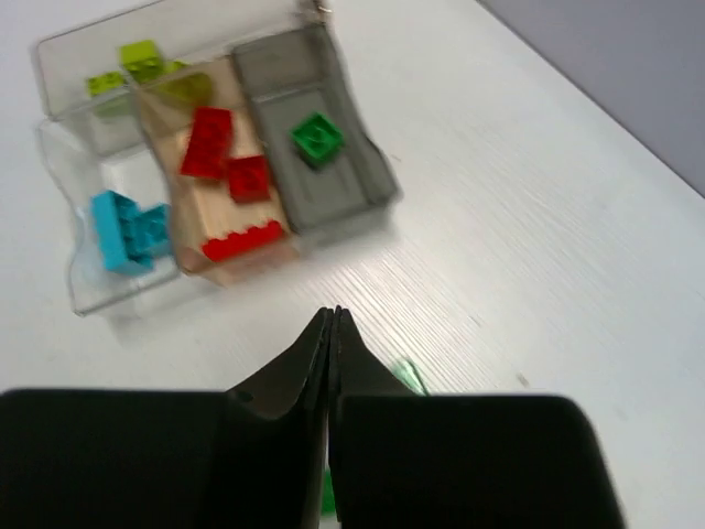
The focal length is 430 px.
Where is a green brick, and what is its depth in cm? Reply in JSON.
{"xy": [316, 138], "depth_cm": 36.0}
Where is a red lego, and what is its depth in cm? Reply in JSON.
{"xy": [212, 129], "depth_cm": 36.2}
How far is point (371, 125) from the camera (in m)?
0.384
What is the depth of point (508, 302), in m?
0.342
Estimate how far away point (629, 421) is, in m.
0.318
